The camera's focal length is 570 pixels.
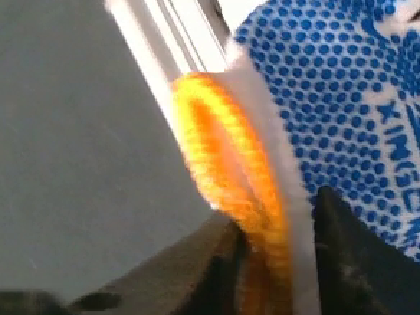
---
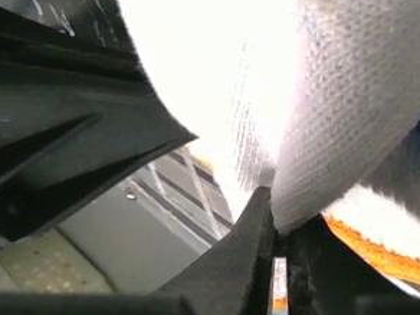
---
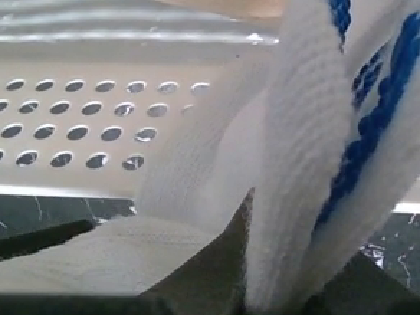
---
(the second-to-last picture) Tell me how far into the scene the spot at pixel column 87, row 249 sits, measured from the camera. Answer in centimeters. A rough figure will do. 72 centimeters
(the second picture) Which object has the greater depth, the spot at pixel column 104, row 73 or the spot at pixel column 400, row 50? the spot at pixel column 104, row 73
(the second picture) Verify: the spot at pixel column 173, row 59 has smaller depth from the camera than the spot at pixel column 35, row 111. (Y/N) Y
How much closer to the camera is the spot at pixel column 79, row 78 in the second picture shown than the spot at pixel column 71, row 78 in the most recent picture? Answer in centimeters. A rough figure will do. 10 centimeters
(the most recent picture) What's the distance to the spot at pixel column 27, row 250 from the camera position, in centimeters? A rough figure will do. 16 centimeters
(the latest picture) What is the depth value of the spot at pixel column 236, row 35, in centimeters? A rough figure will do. 25 centimeters
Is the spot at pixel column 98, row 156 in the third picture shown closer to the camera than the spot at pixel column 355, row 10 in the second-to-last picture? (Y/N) N
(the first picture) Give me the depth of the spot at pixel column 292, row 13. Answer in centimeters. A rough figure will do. 16 centimeters
